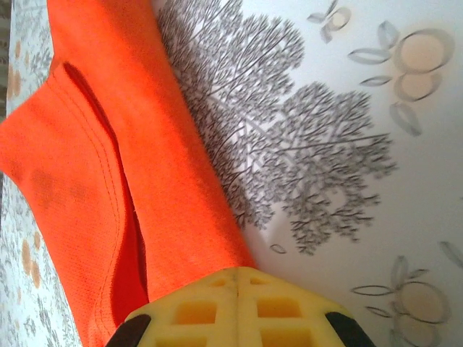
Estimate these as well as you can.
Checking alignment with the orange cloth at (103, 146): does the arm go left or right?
left

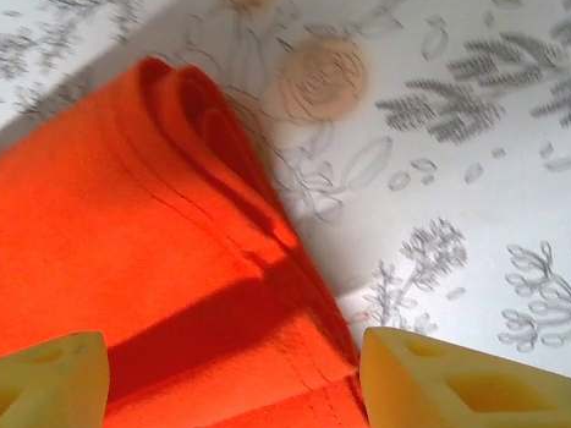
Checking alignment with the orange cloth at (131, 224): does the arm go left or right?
left

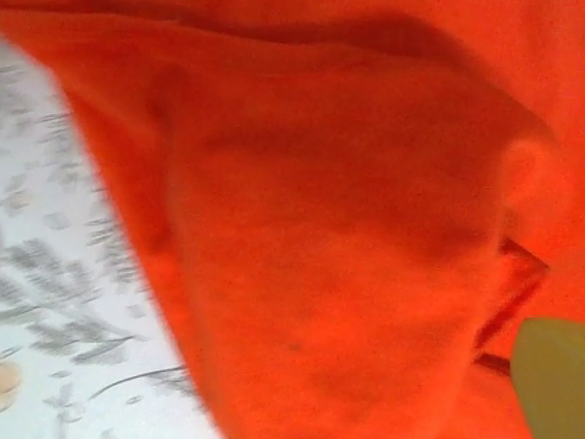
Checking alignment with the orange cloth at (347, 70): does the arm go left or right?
right

